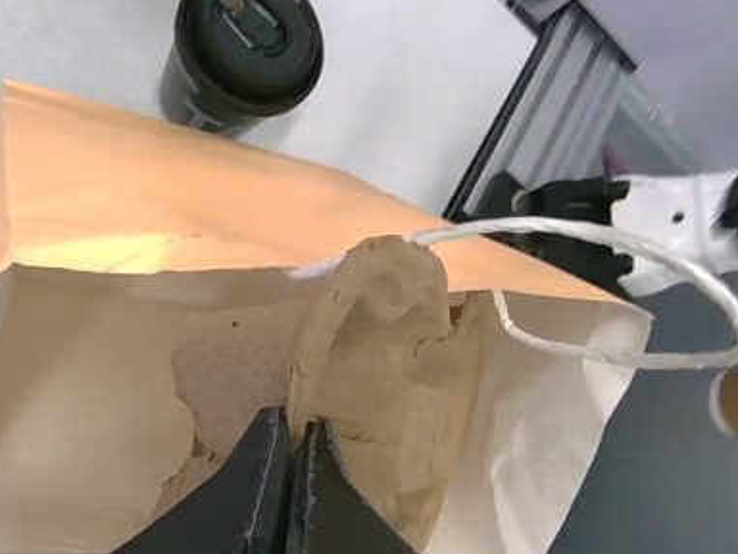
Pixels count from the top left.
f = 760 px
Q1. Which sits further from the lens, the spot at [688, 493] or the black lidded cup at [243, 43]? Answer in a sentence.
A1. Comparing how far the black lidded cup at [243, 43] and the spot at [688, 493] are from the camera, the farther is the spot at [688, 493].

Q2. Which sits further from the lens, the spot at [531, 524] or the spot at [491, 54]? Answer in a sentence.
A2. Comparing how far the spot at [491, 54] and the spot at [531, 524] are from the camera, the farther is the spot at [491, 54].

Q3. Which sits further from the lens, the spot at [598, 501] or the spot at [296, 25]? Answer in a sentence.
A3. Comparing how far the spot at [296, 25] and the spot at [598, 501] are from the camera, the farther is the spot at [598, 501].

